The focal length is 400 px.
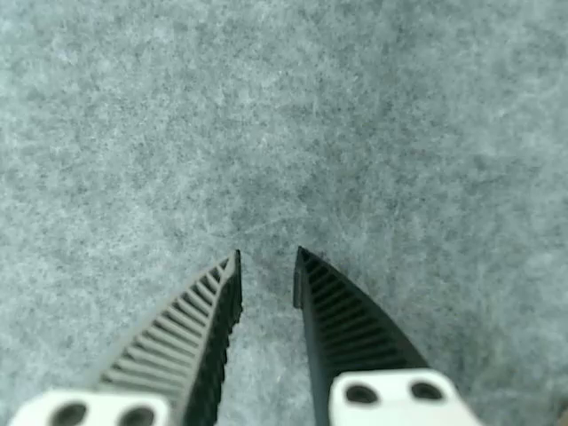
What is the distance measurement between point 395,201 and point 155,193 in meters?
0.08

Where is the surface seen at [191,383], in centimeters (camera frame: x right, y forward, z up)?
(-1.7, 7.6, -3.2)

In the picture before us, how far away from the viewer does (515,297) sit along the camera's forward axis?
0.13 metres

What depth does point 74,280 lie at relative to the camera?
0.13m

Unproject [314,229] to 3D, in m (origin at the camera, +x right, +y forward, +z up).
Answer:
(0.010, 0.128, -0.005)

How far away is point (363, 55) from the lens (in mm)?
123

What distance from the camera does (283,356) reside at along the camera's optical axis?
131 millimetres

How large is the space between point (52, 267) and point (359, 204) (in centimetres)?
10.0

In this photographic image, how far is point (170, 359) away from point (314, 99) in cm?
8.4

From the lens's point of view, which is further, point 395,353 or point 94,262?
point 94,262

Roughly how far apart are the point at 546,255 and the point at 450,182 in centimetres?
4.0

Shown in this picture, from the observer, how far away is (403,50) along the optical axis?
123 mm

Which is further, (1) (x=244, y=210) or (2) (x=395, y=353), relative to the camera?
(1) (x=244, y=210)

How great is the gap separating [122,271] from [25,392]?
5.2cm

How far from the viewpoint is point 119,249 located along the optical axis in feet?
0.42

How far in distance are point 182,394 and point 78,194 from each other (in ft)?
0.26

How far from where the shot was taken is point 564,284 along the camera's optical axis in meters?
0.13

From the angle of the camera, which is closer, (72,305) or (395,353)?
(395,353)

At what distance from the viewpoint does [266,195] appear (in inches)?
4.99

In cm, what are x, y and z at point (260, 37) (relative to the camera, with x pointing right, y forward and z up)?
(-0.7, 12.3, 5.4)

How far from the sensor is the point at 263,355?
131 millimetres
